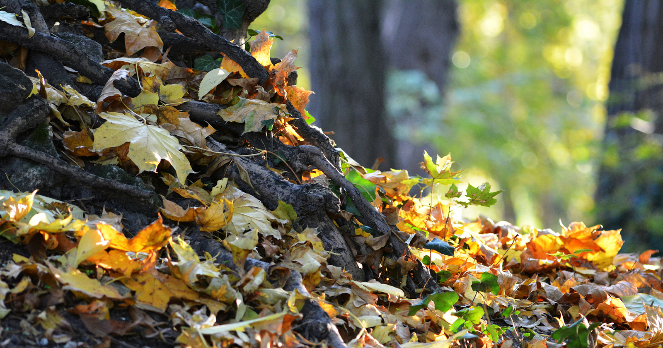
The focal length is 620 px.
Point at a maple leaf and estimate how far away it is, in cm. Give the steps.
Pixel: (142, 143)
Edges: (102, 124), (192, 169)
Apparent span = sqrt((192 - 102)^2 + (169 - 124)^2) = 101 px
Physical span ≈ 13.5 cm
Distance = focal length * physical span / apparent span = 620 * 13.5 / 101 = 82.9 cm
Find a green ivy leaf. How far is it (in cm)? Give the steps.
Pixel: (438, 301)
Edges: (410, 308), (457, 296)
Apparent span = sqrt((457 - 410)^2 + (308 - 296)^2) = 49 px
Physical span ≈ 6.4 cm
Distance = focal length * physical span / apparent span = 620 * 6.4 / 49 = 81.0 cm
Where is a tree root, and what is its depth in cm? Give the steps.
Pixel: (333, 173)
Edges: (189, 102), (440, 288)
Apparent span = sqrt((440 - 189)^2 + (288 - 102)^2) = 312 px
Physical span ≈ 47.2 cm
Distance = focal length * physical span / apparent span = 620 * 47.2 / 312 = 93.8 cm
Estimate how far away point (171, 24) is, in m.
1.023
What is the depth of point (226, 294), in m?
0.691
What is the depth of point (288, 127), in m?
1.002
